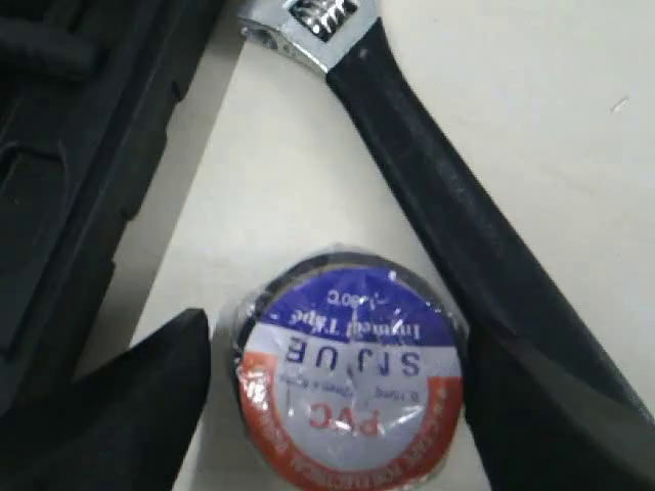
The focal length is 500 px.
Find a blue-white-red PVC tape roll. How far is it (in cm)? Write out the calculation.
Location: (348, 373)
Opposite edges: (231, 370), (463, 370)
Apparent size = 463 − 231 = 232 px
Physical size ≈ 4.9 cm
Distance from the camera = focal length × physical size / apparent size = 500 × 4.9 / 232 = 10.6 cm
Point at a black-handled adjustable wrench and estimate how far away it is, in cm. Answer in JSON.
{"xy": [440, 195], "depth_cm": 13.3}
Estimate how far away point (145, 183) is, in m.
0.129
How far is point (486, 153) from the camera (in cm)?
14.1
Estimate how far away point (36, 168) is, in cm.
13.0
